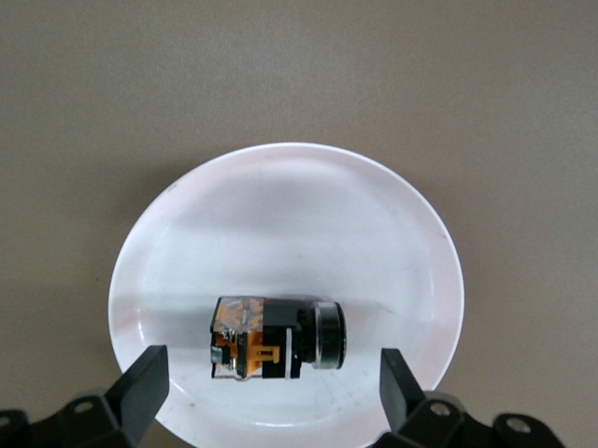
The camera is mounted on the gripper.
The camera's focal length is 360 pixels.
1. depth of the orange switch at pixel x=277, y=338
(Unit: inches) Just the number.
6.9
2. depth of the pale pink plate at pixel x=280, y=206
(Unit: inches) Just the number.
7.4
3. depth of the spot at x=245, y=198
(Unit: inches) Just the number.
7.3
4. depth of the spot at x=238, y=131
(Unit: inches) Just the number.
7.2
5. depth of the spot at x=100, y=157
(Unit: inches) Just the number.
7.1
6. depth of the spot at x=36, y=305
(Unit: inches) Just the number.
7.7
